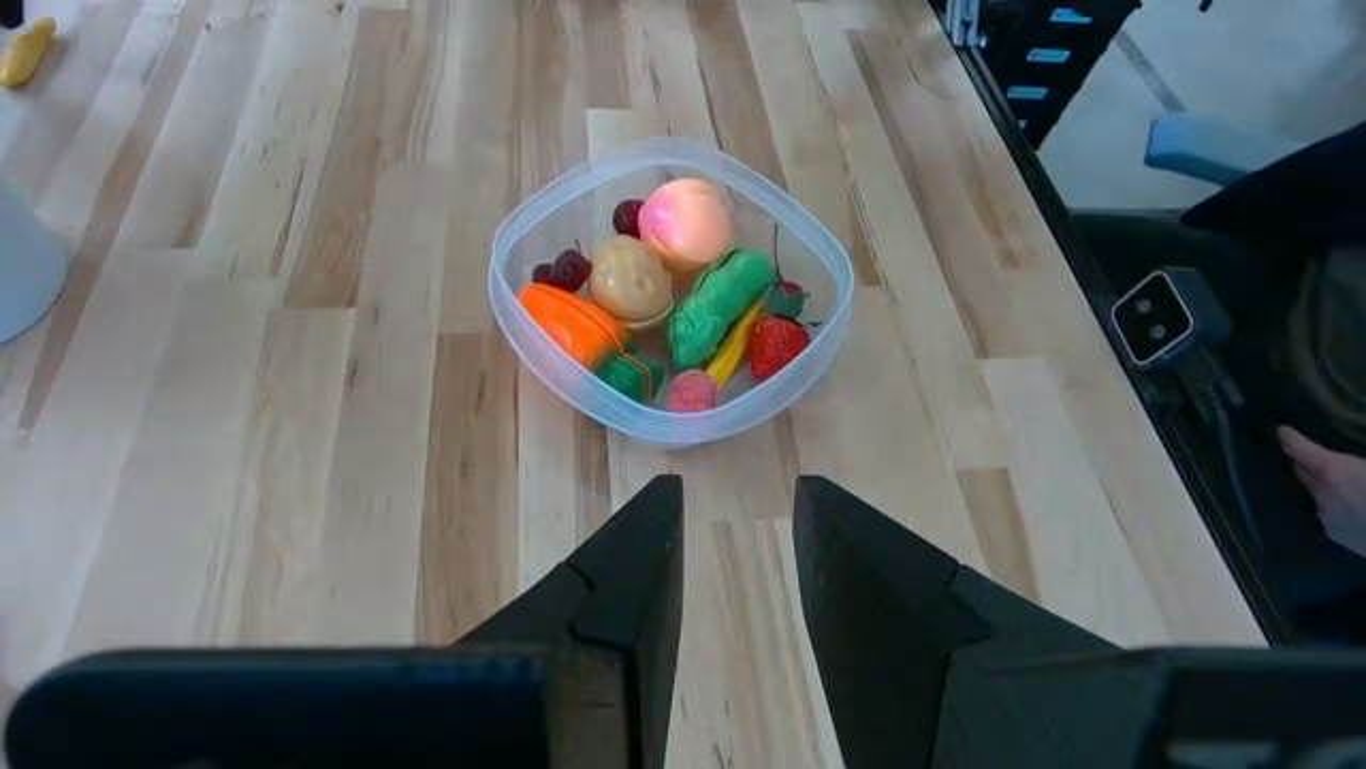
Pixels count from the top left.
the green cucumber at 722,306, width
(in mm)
~28 millimeters
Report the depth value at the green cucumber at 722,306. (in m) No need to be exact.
~0.36 meters
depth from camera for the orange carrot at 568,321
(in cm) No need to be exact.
~34 centimeters
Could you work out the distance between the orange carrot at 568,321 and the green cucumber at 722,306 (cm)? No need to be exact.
~8 centimeters
